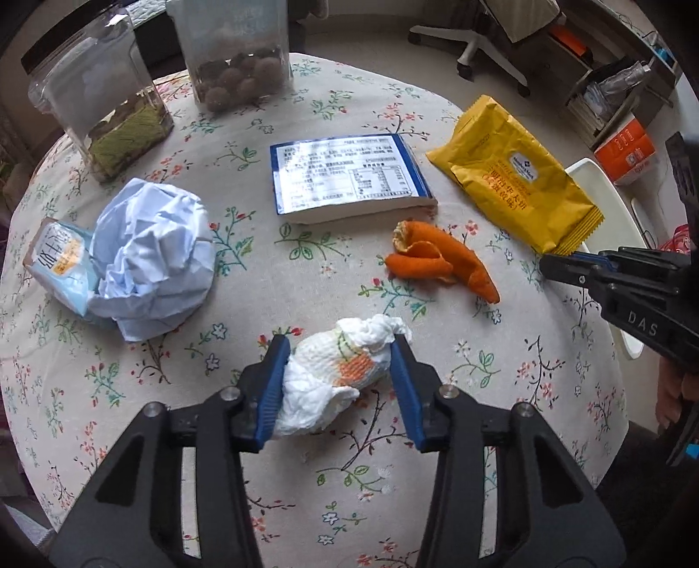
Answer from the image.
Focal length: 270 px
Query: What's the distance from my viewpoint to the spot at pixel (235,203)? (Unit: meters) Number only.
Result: 0.162
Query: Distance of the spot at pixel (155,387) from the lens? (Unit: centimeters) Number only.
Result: 12.0
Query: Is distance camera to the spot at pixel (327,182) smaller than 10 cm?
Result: Nope
